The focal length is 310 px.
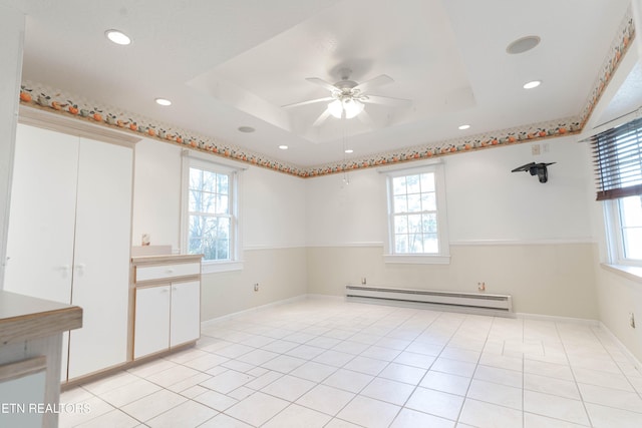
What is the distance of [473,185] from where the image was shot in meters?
4.39

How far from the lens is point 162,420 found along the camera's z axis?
6.32 feet

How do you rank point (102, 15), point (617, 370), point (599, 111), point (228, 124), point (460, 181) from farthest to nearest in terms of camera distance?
point (460, 181) > point (228, 124) > point (599, 111) > point (617, 370) > point (102, 15)

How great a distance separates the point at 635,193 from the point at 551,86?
123cm

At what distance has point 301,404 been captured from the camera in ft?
6.84

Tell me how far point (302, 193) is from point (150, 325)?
3627 millimetres

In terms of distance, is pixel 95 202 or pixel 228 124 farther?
pixel 228 124

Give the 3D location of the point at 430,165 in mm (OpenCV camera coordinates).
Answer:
(1693, -742, 4734)

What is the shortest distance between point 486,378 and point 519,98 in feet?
9.12

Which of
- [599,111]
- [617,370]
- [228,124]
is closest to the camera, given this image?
[617,370]

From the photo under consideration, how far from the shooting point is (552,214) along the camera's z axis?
3.89m

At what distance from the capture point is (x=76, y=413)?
79.7 inches

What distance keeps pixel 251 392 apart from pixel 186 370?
78 centimetres

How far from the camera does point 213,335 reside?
3.63 m

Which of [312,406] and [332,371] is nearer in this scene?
[312,406]

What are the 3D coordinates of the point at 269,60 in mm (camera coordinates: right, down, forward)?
(-479, -1423, 2848)

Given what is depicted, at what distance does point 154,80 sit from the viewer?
2.72 meters

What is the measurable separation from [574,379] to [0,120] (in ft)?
13.8

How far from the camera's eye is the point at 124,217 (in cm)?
271

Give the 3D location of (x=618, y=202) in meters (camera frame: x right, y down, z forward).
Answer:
(3.04, -0.11, 3.14)

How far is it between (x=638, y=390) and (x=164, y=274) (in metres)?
3.92

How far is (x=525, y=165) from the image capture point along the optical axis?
3.93m

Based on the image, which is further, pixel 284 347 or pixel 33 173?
pixel 284 347
